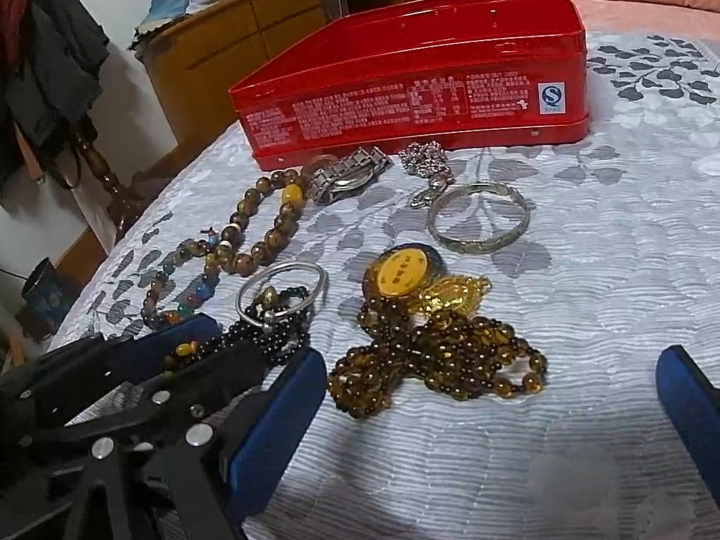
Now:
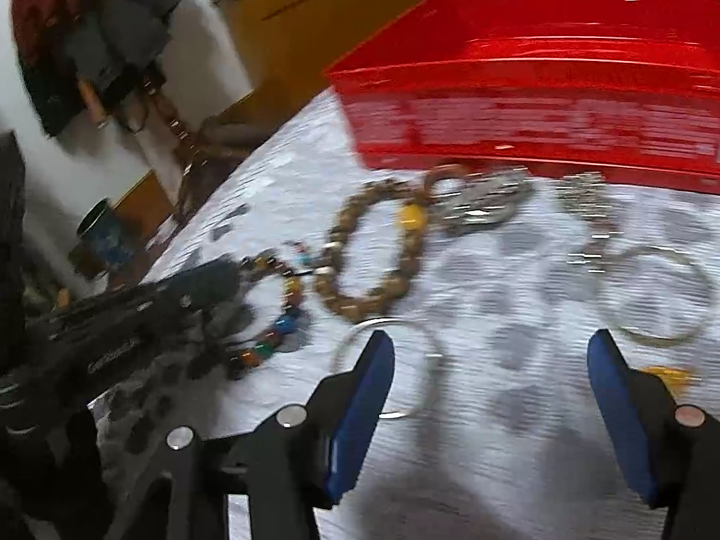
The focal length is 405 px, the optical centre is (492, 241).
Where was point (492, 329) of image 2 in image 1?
[346, 258]
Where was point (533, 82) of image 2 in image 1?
[377, 75]
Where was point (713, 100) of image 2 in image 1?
[521, 62]
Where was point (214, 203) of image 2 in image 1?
[144, 217]
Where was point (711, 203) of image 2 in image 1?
[541, 151]
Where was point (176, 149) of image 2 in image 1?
[109, 205]
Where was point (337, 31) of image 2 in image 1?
hidden
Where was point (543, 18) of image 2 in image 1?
[419, 38]
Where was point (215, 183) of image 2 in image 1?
hidden
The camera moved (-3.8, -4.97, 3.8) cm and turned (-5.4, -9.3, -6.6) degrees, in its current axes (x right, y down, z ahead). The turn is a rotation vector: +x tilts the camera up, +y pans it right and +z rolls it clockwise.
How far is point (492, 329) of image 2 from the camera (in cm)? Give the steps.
In image 1: (346, 258)
Lens distortion: small
Corrected for the turn = (346, 258) rotated by (5.4, 9.3, 6.6) degrees = (418, 207)
Disparity in y = 207 - 329 = -122 px
Pixels from centre = 207 - 241 = -34 px
Depth = (focal length · move down - pixels from centre · move ahead) / disparity = (405 · (-4.97) - (-34) · 3.8) / (-122) = (-2012.85 - (-129.2)) / (-122) = -1883.65 / (-122) = 15.4 cm
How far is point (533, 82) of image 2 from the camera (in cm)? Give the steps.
In image 1: (377, 75)
Lens distortion: too large to triangulate
Depth ≈ 17.2 cm
